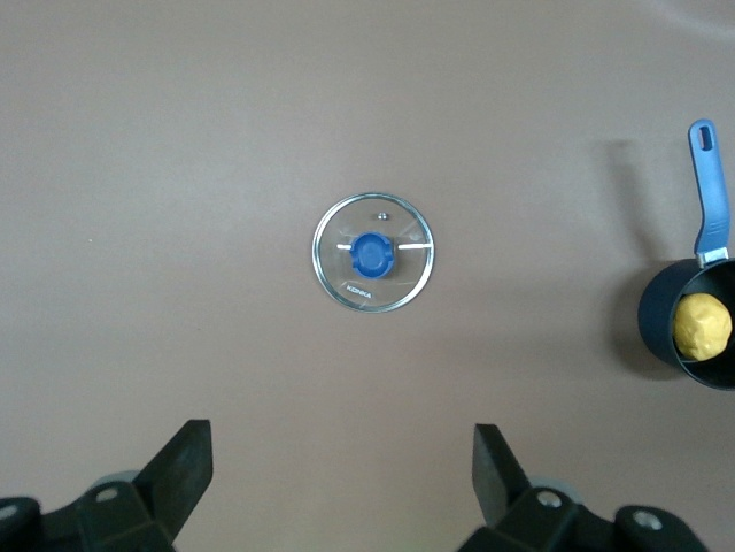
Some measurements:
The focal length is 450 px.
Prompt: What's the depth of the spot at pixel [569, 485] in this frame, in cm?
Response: Somewhere near 67.1 cm.

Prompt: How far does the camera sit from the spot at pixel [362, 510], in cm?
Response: The depth is 68.4 cm.

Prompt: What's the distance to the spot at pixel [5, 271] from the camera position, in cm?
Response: It's about 66.2 cm away.

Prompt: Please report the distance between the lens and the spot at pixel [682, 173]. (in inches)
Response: 24.3 in from the camera.

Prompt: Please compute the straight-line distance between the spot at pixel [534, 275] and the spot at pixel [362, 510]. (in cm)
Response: Roughly 44.1 cm.

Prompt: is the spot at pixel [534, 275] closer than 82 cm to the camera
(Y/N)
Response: Y

